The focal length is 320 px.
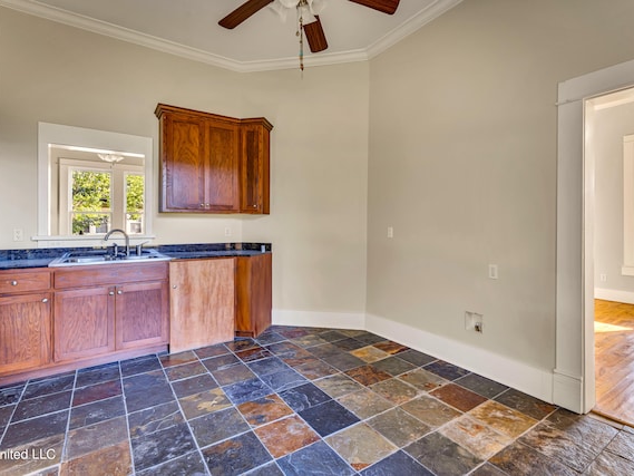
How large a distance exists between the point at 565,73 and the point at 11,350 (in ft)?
14.4

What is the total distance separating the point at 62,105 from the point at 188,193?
134 centimetres

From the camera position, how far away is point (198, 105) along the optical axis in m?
3.72

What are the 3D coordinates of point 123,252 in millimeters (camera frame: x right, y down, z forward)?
(-1995, 149, 3280)

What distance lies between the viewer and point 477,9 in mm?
2635

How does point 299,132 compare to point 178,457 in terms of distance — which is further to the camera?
point 299,132

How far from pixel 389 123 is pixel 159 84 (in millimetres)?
2525

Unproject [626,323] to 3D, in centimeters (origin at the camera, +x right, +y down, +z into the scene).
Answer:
(369, 102, 387)

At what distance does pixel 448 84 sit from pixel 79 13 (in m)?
3.45

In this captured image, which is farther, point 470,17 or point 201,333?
point 201,333

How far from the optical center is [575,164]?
6.85 feet

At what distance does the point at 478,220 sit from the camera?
2657 mm

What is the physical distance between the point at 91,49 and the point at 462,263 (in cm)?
403

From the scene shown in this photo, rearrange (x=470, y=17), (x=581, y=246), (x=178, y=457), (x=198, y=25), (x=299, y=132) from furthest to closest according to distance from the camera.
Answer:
(x=299, y=132) → (x=198, y=25) → (x=470, y=17) → (x=581, y=246) → (x=178, y=457)

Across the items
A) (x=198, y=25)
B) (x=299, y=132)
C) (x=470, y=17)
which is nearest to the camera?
(x=470, y=17)

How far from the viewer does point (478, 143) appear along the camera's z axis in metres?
2.65

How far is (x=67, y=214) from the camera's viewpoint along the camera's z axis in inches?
120

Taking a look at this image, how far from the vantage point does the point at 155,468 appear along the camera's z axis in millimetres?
1577

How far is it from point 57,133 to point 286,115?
7.54 ft

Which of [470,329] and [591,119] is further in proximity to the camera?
[470,329]

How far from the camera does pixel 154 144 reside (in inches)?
136

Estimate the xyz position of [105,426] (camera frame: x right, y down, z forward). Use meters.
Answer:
(-1.27, 1.13, 1.91)

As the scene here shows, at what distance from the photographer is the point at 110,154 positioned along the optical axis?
10.7 ft
